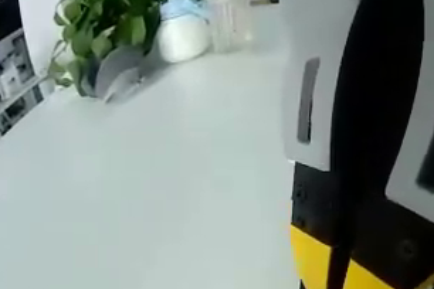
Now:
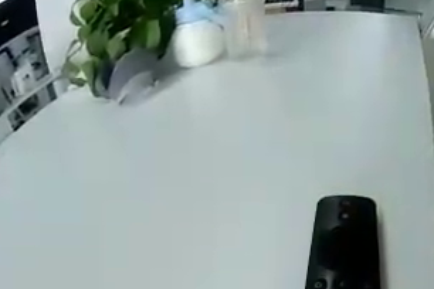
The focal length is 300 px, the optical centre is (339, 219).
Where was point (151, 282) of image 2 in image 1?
[142, 285]
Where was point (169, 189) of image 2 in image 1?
[157, 188]
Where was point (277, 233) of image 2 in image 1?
[267, 230]
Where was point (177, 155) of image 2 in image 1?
[165, 153]
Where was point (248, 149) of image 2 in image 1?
[236, 144]
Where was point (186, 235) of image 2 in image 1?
[176, 236]
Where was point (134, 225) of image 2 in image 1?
[123, 228]
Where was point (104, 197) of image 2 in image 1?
[93, 199]
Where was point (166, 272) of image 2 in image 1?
[158, 274]
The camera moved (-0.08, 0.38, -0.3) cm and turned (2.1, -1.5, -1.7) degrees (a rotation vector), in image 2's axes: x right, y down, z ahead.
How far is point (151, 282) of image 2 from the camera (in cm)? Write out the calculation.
Match in image 1: (142, 285)
Lens distortion: too large to triangulate
Depth by eye ~ 16.3 cm
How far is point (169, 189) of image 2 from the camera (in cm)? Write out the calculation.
Match in image 1: (157, 188)
Lens distortion: too large to triangulate
Depth by eye ~ 22.5 cm
